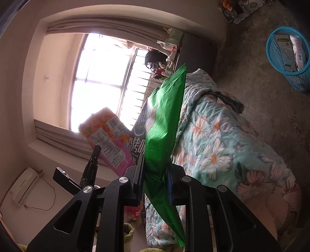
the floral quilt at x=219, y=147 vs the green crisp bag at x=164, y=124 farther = the floral quilt
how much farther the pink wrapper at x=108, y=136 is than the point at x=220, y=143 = 160 millimetres
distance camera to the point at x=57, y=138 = 1380 millimetres
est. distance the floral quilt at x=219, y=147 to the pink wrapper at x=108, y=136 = 290 millimetres
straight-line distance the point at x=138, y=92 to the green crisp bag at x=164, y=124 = 2437 millimetres
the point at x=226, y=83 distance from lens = 809 millimetres
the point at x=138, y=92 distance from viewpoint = 2400 millimetres
